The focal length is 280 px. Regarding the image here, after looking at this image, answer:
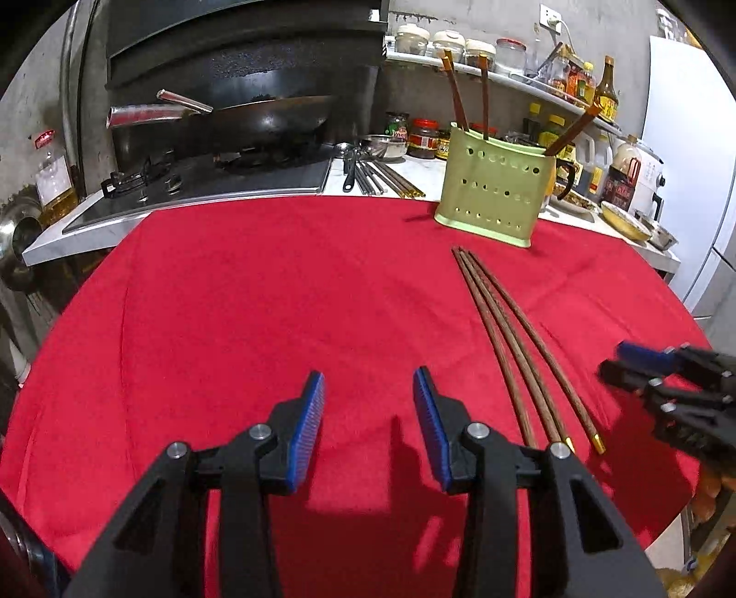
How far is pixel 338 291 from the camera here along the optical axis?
242 mm

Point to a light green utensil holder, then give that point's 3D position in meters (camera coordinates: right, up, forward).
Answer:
(495, 186), at (0.157, 0.152, 0.300)

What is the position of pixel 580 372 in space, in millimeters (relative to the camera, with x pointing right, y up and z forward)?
(180, -53, 186)

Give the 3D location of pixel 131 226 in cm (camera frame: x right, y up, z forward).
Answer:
(-45.4, 16.2, 38.8)

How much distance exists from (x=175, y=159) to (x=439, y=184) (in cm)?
80.9

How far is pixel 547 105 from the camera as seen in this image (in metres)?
0.573

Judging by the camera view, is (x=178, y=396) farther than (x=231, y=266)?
No

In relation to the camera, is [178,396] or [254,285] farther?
[254,285]

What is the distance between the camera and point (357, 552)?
0.331 feet

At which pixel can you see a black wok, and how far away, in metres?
(272,117), 0.397 metres

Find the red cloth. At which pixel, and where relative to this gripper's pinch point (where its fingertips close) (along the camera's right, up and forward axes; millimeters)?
(276, 285), offset (-80, 56, 111)

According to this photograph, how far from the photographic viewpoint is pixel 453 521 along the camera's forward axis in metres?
0.113

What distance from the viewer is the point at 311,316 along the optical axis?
21.8cm

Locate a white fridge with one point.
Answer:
(690,138)

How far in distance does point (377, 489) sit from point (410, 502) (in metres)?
0.019

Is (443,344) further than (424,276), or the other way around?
(424,276)

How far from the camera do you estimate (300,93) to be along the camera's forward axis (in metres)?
0.593

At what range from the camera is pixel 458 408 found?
85 mm

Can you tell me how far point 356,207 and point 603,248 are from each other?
1.494 feet

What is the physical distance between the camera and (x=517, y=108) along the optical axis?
2.010 ft

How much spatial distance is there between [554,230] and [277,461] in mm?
512
